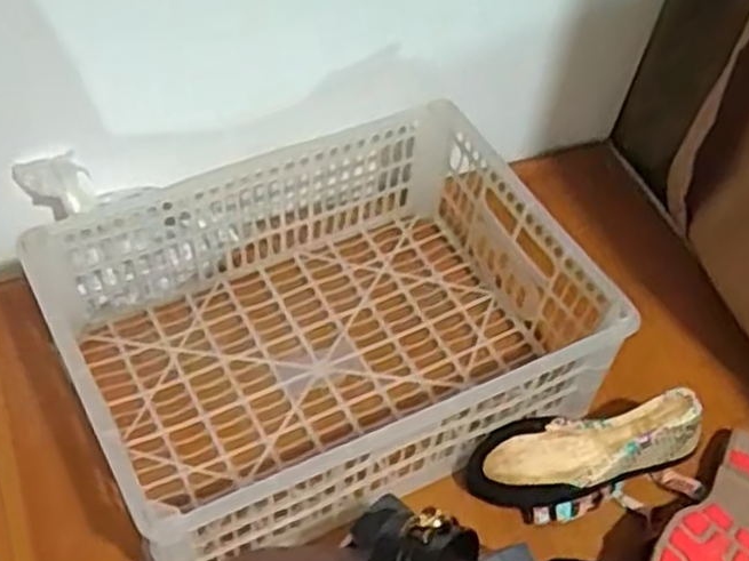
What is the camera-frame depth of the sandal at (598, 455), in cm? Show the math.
Edges: (465, 484), (702, 433)
Physical span across the line of sight ≈ 21.7 cm
Span in pixels = √((702 - 465)² + (484 - 433)²) = 242 px
Focal length ≈ 870 px
Depth = focal length · physical span / span in pixels = 870 · 21.7 / 242 = 78.0 cm
